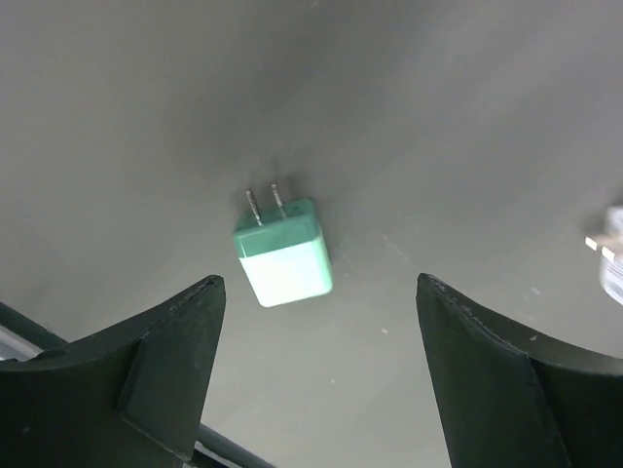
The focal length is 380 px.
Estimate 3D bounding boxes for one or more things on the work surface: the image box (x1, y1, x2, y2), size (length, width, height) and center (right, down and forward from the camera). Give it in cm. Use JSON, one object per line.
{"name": "green white power adapter", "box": [233, 184, 333, 307], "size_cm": [5.2, 4.1, 2.7], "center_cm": [-1.4, 0.5, 19.6]}

